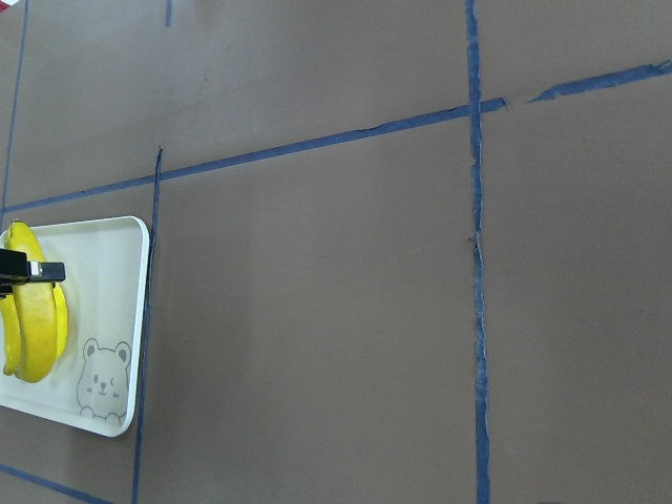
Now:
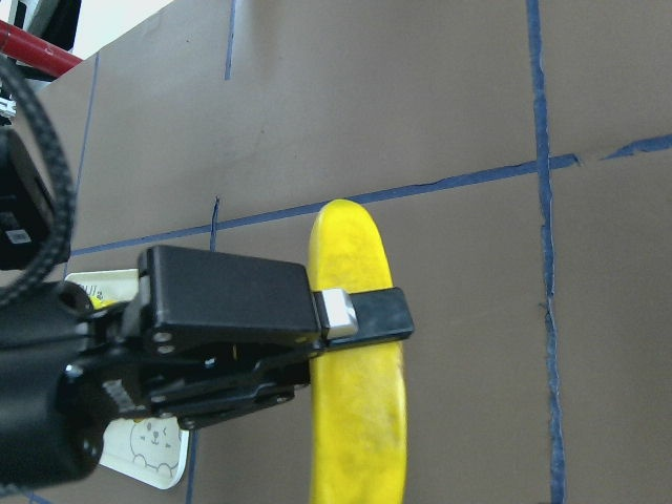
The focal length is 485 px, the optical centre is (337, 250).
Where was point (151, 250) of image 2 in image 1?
moved
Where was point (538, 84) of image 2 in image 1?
[471, 31]
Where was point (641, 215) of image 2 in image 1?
[559, 154]
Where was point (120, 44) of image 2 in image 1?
out of view
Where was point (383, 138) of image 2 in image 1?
[326, 84]
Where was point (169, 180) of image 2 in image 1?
[109, 130]
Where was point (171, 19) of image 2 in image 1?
out of view
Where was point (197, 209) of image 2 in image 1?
[140, 160]
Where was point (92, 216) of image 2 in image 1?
[28, 171]
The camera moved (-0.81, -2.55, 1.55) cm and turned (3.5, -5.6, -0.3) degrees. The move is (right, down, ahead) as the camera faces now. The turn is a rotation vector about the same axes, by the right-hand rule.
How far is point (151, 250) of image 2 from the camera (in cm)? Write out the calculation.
Match in image 1: it moved, so can't triangulate
Depth by eye ≈ 16.5 cm
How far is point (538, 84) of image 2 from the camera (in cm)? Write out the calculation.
Match in image 1: (471, 31)
Lens distortion: small
Without the rotation = (471, 31) rotated by (-3.5, 5.6, 0.3) degrees = (521, 60)
Disparity in y = 60 - 84 = -24 px
Pixels from centre = 60 - 250 = -190 px
Depth = (focal length × move down - pixels from centre × move ahead) / disparity = (485 × (-2.55) - (-190) × 1.55) / (-24) = (-1236.75 - (-294.5)) / (-24) = -942.25 / (-24) = 39.3 cm
